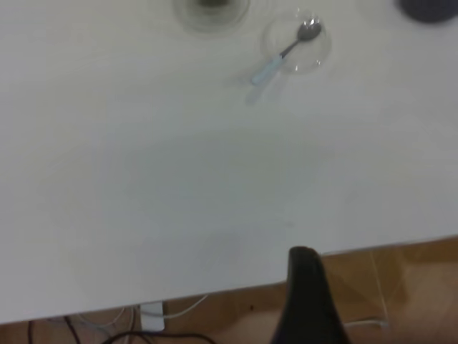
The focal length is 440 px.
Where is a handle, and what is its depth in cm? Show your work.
Pixel: (273, 66)
Edge pixels: (252, 83), (282, 58)
Apparent span = √((282 − 252)² + (83 − 58)²) = 39 px
Actual span ≈ 5.3 cm
Depth = focal length × actual span ÷ apparent span = 440 × 5.3 ÷ 39 = 59.8 cm
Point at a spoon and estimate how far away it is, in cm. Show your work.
Pixel: (310, 28)
Edge pixels: (251, 77), (319, 22)
Apparent span = √((319 − 251)² + (77 − 22)²) = 87 px
Actual span ≈ 11.9 cm
Depth = focal length × actual span ÷ apparent span = 440 × 11.9 ÷ 87 = 60.2 cm
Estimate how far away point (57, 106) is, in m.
0.542
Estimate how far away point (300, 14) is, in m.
0.586
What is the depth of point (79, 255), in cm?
48.0
